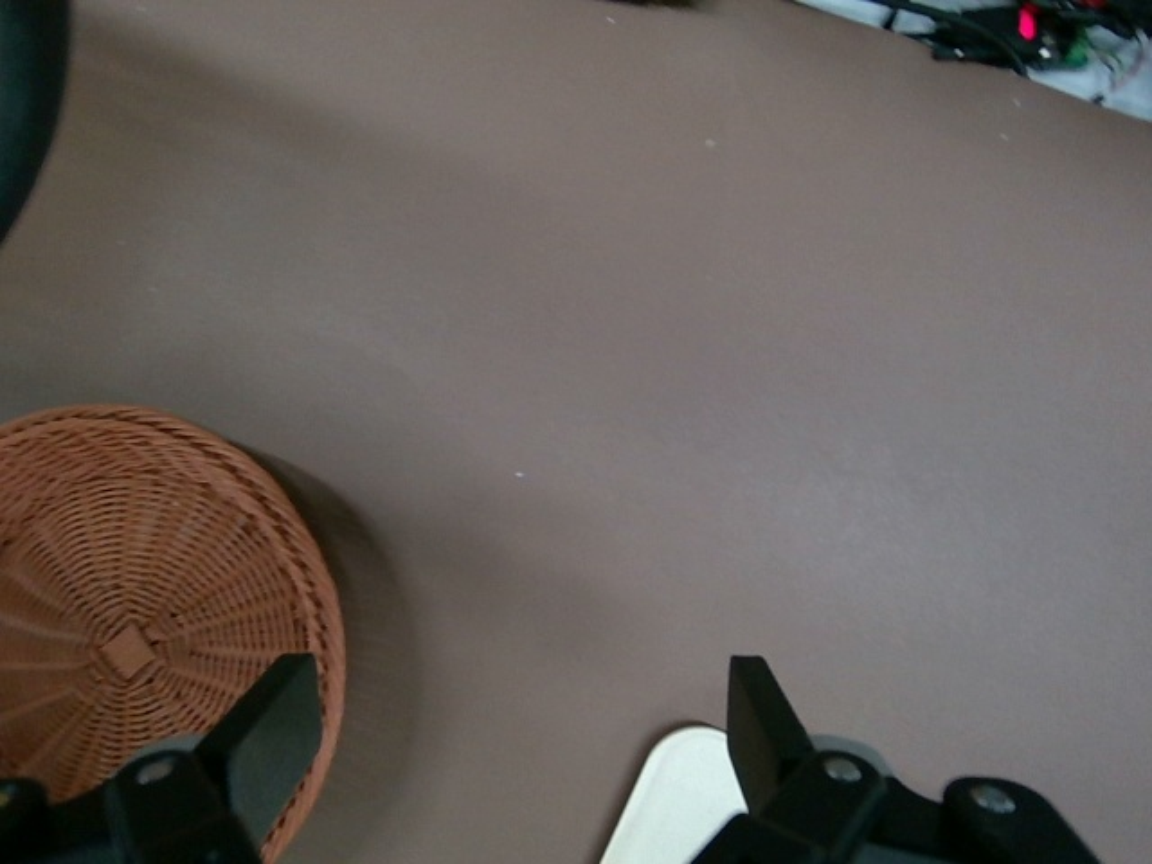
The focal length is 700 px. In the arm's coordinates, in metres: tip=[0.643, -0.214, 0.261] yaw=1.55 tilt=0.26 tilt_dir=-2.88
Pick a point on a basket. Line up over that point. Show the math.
Basket: pixel (126, 614)
Going straight down, the gripper lands at: (590, 563)
Offset right in the image ≈ -0.282 m
Offset up in the image ≈ -0.030 m
Image right, in the arm's axes = (cos(yaw), sin(yaw)) = (cos(1.55), sin(1.55)) = (0.021, 1.000)
Image up, in the arm's axes = (-sin(yaw), cos(yaw)) = (-1.000, 0.021)
Move = offset right × image right + offset up × image up = -0.282 × (0.021, 1.000) + (-0.030) × (-1.000, 0.021) = (0.024, -0.283) m
New position = tip + move = (0.643, -0.214) + (0.024, -0.283) = (0.667, -0.497) m
Distance to move = √(0.024² + (-0.283)²) = 0.284 m
Lined up before the move (within 0.02 m)? 0.284 ≥ 0.02, so no
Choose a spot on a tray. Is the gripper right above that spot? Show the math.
Tray: pixel (693, 809)
Going straight down, the gripper lands at: (590, 563)
Offset right in the image ≈ 0.059 m
Offset up in the image ≈ -0.142 m
Image right, in the arm's axes = (cos(yaw), sin(yaw)) = (cos(1.55), sin(1.55)) = (0.021, 1.000)
Image up, in the arm's axes = (-sin(yaw), cos(yaw)) = (-1.000, 0.021)
Move = offset right × image right + offset up × image up = 0.059 × (0.021, 1.000) + (-0.142) × (-1.000, 0.021) = (0.143, 0.056) m
New position = tip + move = (0.643, -0.214) + (0.143, 0.056) = (0.786, -0.158) m
Distance to move = √(0.143² + 0.056²) = 0.154 m
Lined up (within 0.02 m)? 0.154 ≥ 0.02, so no
